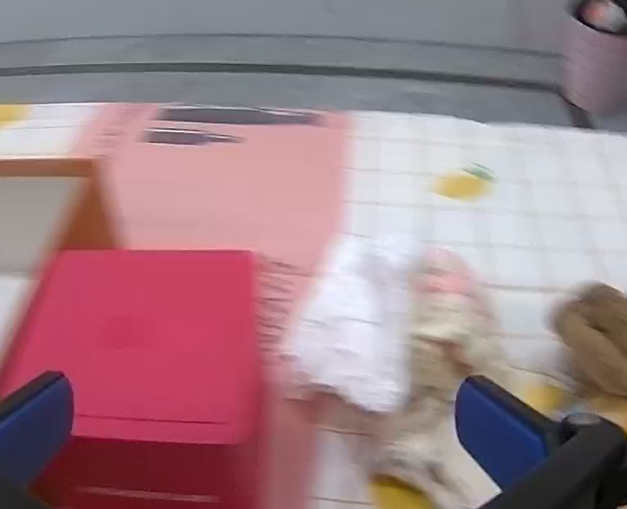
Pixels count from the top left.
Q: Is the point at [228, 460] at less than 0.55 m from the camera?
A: Yes
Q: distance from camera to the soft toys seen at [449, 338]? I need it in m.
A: 0.352 m.
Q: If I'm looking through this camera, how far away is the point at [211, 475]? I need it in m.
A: Roughly 0.268 m.
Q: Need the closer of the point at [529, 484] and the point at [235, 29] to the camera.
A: Looks like the point at [529, 484].
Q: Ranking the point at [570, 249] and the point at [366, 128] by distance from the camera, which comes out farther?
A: The point at [366, 128] is farther.
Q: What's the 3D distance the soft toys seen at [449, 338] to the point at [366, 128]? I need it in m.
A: Straight line: 0.337 m.
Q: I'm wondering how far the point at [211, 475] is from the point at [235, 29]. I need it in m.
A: About 1.709 m, straight-line.
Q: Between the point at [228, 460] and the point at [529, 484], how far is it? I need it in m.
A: Looks like 0.204 m.
